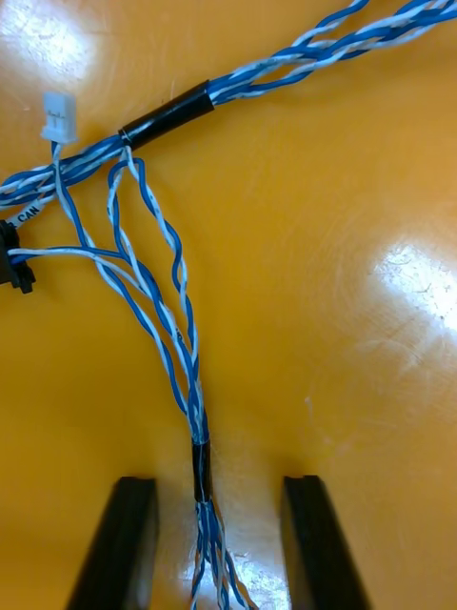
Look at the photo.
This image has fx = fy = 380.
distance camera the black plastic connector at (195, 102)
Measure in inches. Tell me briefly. That's 2.9 inches.
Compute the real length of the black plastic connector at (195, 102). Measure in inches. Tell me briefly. Looks like 0.8 inches.
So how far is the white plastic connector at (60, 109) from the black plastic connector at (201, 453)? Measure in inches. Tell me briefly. About 3.2 inches apart.
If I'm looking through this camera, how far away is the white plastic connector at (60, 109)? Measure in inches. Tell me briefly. 2.7 inches from the camera.
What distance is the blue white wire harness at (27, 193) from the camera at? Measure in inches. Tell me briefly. 3.1 inches from the camera.
